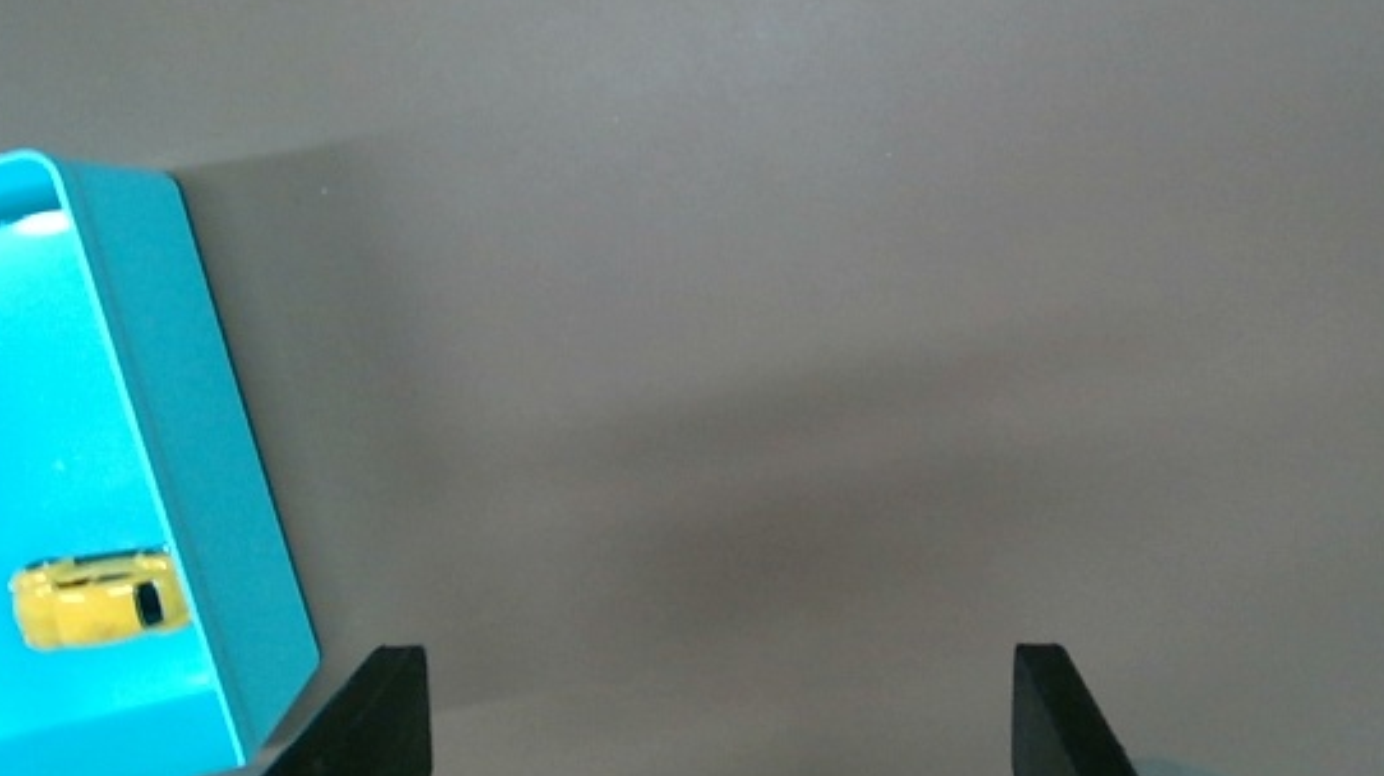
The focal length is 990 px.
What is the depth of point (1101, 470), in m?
0.561
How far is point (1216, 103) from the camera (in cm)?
53.2
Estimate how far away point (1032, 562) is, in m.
0.569
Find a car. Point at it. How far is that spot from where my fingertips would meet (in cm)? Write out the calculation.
Where the fingertips would meet: pixel (724, 660), depth ≈ 16.4 cm
Car: pixel (103, 601), depth ≈ 52.9 cm
Ahead = object depth - fingertip depth = 52.9 - 16.4 = 36.5 cm
Right of the fingertips ≈ -35.8 cm
Down from the fingertips ≈ 10.7 cm
Total distance = √(ahead² + right² + down²) = √(36.5² + (-35.8)² + 10.7²) = 52.2 cm
